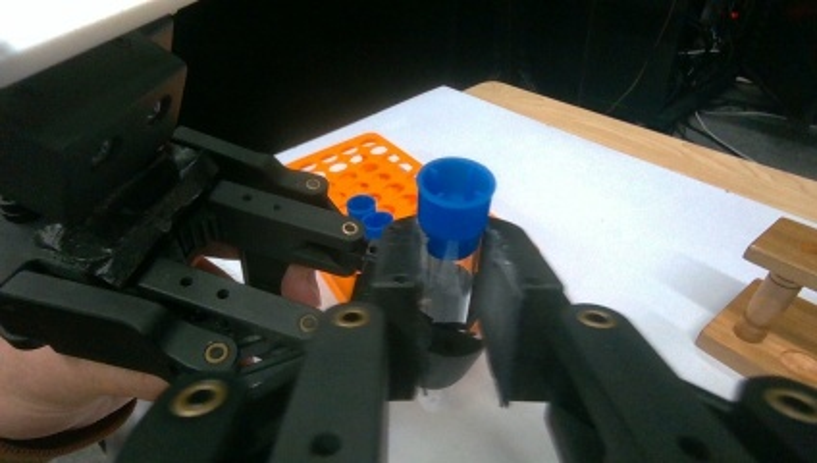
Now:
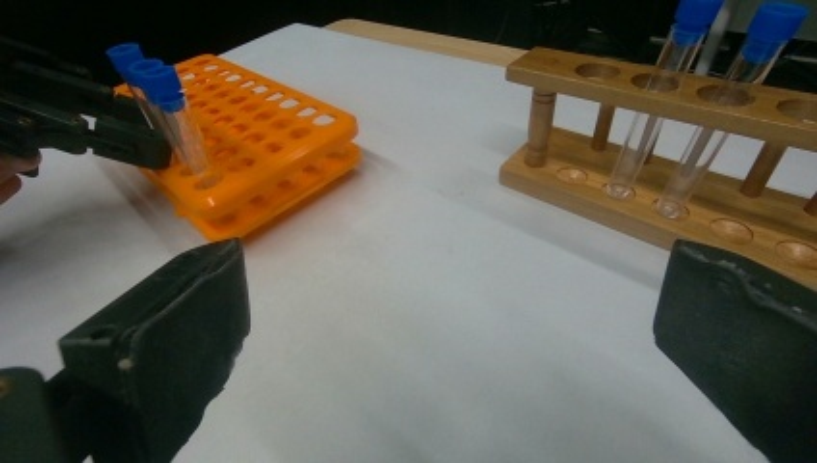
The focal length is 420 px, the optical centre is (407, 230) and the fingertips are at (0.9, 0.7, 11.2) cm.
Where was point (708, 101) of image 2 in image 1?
out of view
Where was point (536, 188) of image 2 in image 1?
[749, 368]
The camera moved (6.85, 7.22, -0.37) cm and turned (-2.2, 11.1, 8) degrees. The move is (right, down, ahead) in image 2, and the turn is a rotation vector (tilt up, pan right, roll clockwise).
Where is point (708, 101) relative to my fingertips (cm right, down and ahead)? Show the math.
Match in image 1: out of view, so can't triangulate
Depth by eye ≈ 20.3 cm
Right of the camera ≈ 14.7 cm
Down from the camera ≈ -6.3 cm
Offset = (right, down, depth) - fingertips = (14.7, -6.3, 20.3) - (0.9, 0.7, 11.2) = (13.8, -7.0, 9.1) cm
Between the fingers? no
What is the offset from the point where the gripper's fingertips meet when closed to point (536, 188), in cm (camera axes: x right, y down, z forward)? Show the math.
Match in image 1: (749, 368)
Lens distortion: small
Without the rotation = (749, 368) rotated by (2.2, -11.1, -8) degrees = (641, 297)
Shift in y = 297 - 188 = 109 px
Pixels from centre = 297 - 230 = 67 px
Depth = (focal length * move down - pixels from centre * move ahead) / shift = (420 * 7.22 - 67 * (-0.37)) / 109 = (3032.4 - (-24.79)) / 109 = 3057.19 / 109 = 28.0 cm
Right of the camera = (x - centre x) * depth / focal length = (536 - 407) * 28.0 / 420 = 8.6 cm
Down from the camera = (y - centre y) * depth / focal length = (188 - 230) * 28.0 / 420 = -2.8 cm
Offset = (right, down, depth) - fingertips = (8.6, -2.8, 28.0) - (0.9, 0.7, 11.2) = (7.7, -3.5, 16.8) cm
Between the fingers? no
